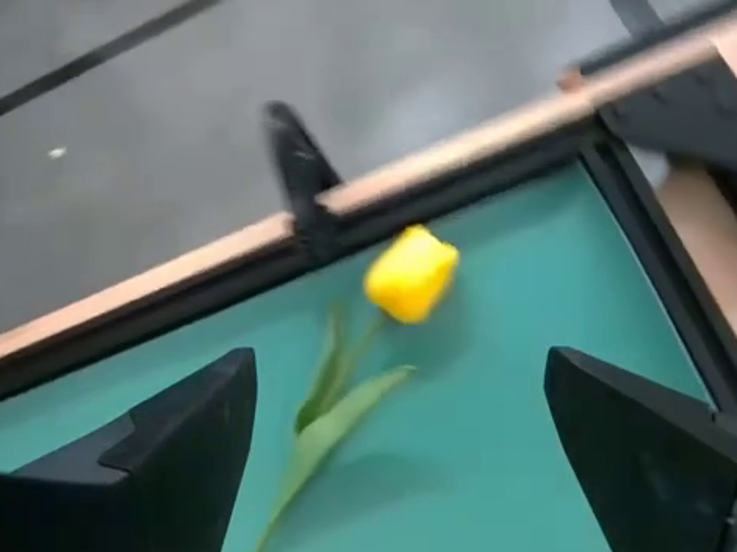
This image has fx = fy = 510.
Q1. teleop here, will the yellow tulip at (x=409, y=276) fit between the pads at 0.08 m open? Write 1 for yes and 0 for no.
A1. 1

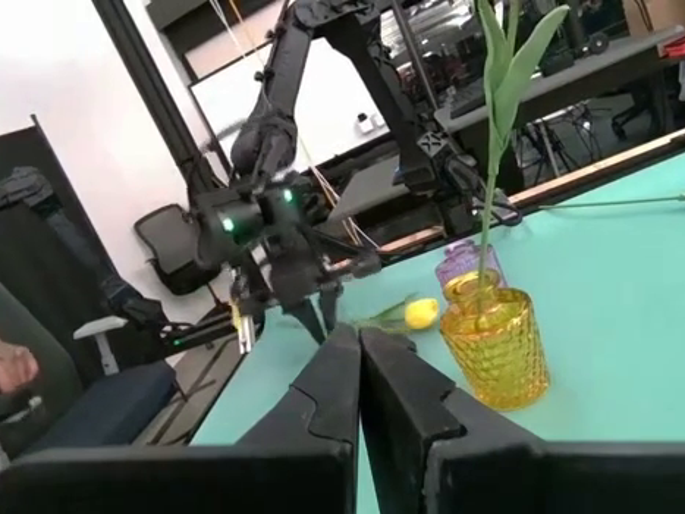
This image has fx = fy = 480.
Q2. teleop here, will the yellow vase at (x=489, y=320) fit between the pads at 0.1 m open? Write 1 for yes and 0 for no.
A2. 1

